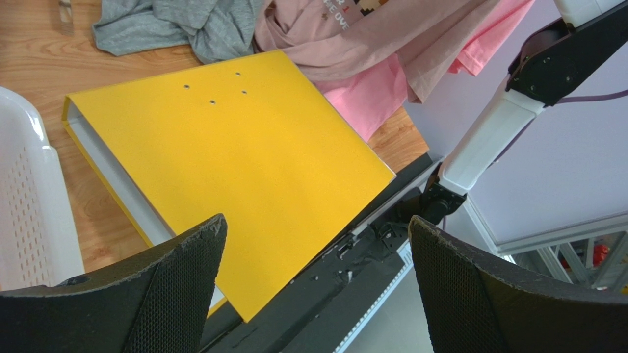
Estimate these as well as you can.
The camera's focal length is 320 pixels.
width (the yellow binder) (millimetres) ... 323
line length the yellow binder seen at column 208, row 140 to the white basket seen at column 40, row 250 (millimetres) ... 179
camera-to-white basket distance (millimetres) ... 249
